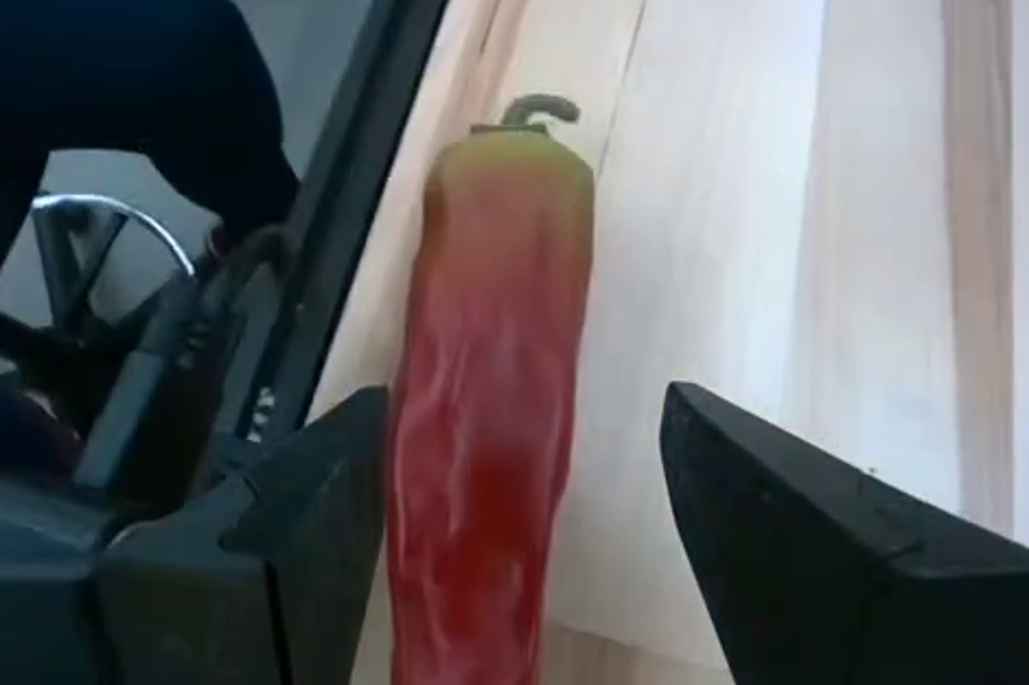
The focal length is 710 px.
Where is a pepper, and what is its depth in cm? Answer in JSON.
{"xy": [487, 412], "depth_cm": 12.3}
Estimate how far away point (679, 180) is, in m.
0.17
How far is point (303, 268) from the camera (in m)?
0.17
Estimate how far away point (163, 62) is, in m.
0.57
